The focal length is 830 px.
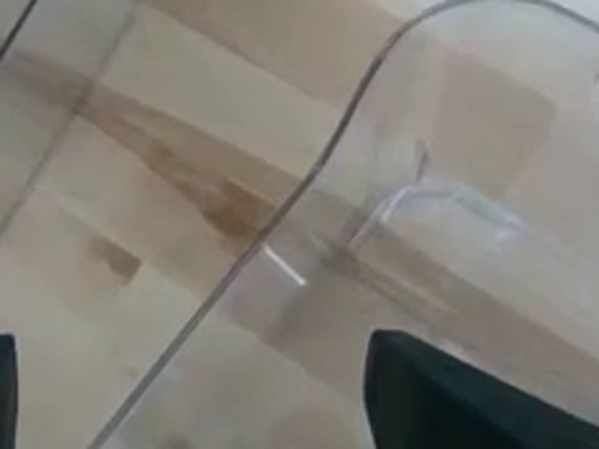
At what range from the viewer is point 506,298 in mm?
304

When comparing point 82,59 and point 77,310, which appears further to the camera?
point 82,59

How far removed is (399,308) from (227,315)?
6.1 cm

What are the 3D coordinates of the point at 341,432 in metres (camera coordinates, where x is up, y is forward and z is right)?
(-0.071, 0.291, 0.013)

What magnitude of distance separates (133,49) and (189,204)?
7.0 cm

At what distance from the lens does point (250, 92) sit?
323 mm

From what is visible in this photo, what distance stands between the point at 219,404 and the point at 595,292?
13.3 cm

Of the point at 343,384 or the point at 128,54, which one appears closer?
the point at 343,384

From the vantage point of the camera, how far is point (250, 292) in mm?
303

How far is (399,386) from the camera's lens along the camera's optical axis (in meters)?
0.10

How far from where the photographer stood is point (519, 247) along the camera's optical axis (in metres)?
0.31

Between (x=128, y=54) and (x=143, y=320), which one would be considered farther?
(x=128, y=54)

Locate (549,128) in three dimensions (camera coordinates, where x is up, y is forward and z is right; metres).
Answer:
(0.034, 0.319, 0.087)

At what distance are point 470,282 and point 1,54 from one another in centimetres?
20.3

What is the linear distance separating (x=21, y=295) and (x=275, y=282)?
3.78 inches

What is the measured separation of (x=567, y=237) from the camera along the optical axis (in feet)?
1.01

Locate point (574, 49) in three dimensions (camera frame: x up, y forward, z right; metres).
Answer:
(0.043, 0.218, 0.065)

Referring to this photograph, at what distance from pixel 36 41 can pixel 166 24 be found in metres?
0.05

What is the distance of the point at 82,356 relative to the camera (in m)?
0.30

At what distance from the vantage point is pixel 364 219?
0.31 m

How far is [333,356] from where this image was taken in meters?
0.30
